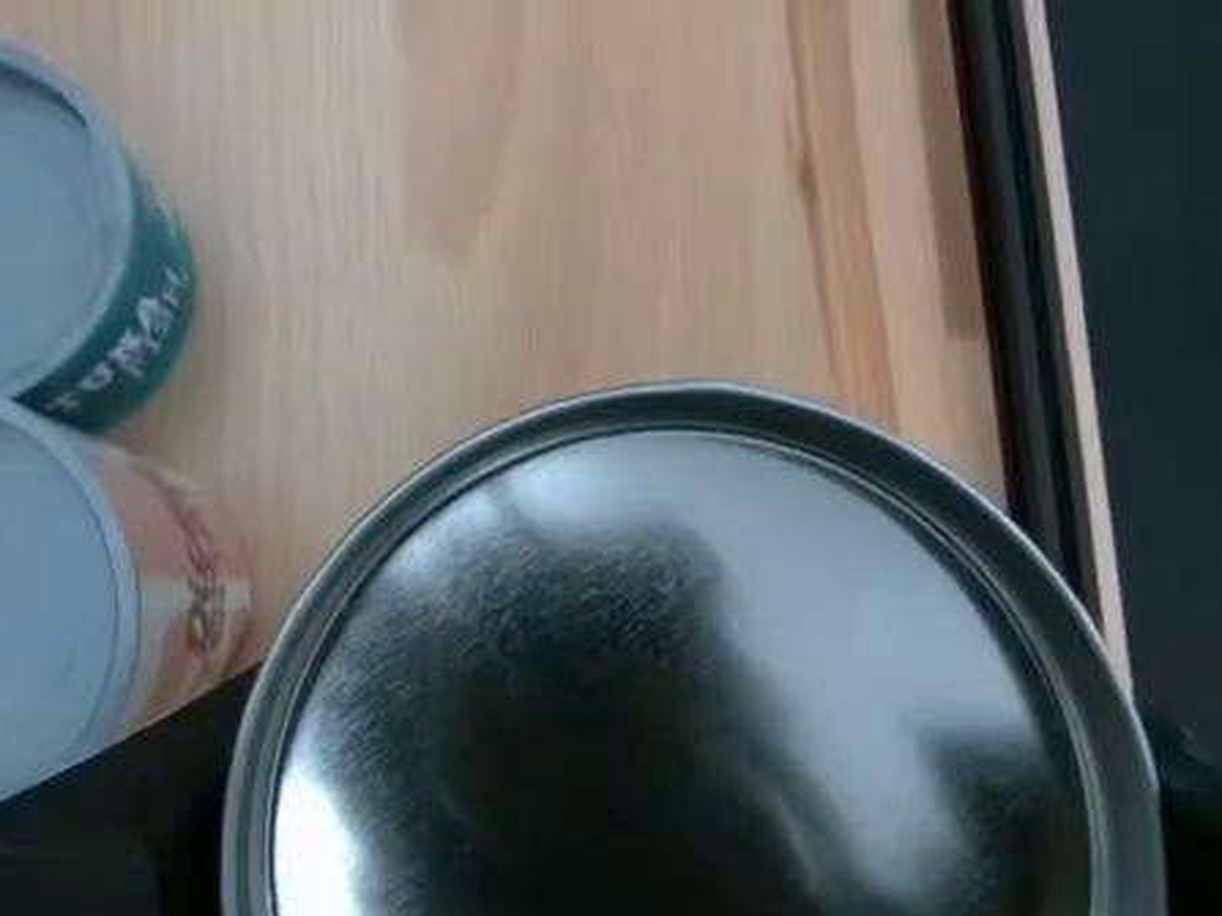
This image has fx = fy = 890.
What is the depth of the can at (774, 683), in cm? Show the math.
Actual span: about 6.4 cm
Edges: (255, 683), (1114, 683)
Apparent span = 1114 - 255 = 859 px
Distance = focal length * actual span / apparent span = 890 * 6.4 / 859 = 6.6 cm
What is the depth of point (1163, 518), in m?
1.15
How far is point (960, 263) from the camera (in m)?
0.34
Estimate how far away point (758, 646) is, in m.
0.07
